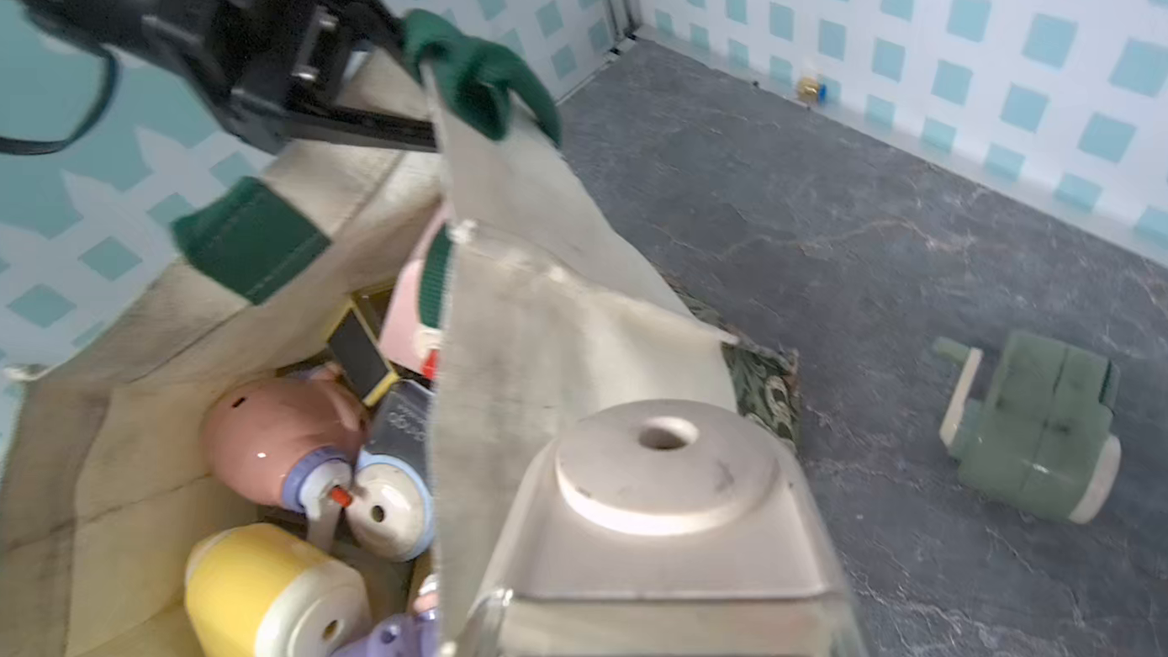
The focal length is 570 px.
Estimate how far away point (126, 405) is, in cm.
22.2
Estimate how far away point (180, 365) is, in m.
0.227
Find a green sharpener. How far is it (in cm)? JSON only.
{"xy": [1031, 426], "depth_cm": 30.1}
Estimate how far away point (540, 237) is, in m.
0.197
